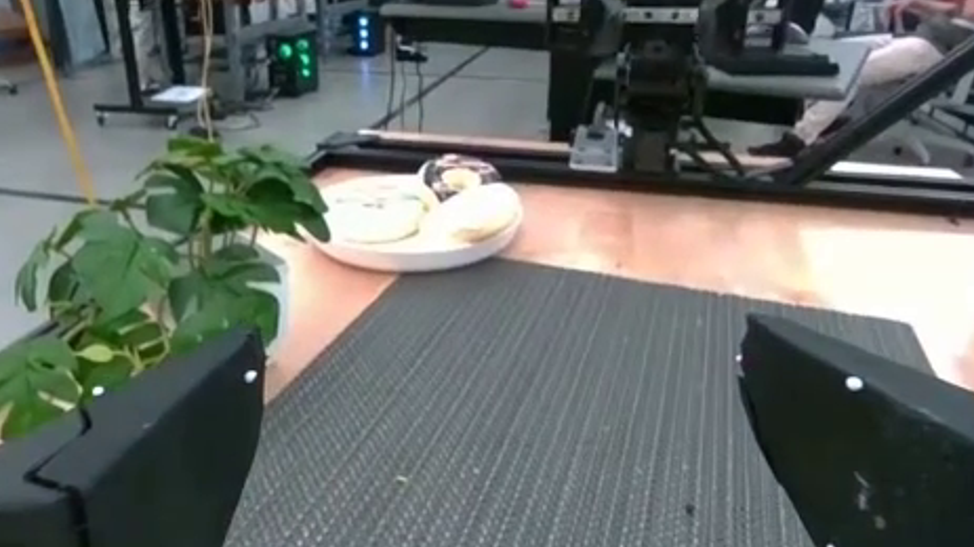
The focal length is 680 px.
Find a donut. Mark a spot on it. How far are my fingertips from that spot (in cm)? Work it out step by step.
Where the fingertips would meet: pixel (497, 337), depth ≈ 11.0 cm
Donut: pixel (455, 171), depth ≈ 64.6 cm
Ahead = object depth − fingertip depth = 64.6 − 11.0 = 53.6 cm
Right of the fingertips ≈ 0.9 cm
Down from the fingertips ≈ -6.3 cm
Straight-line distance = √(ahead² + right² + down²) = √(53.6² + 0.9² + (-6.3)²) = 54.0 cm
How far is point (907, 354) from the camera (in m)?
0.432
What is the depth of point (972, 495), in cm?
6.5
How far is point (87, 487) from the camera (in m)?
0.060
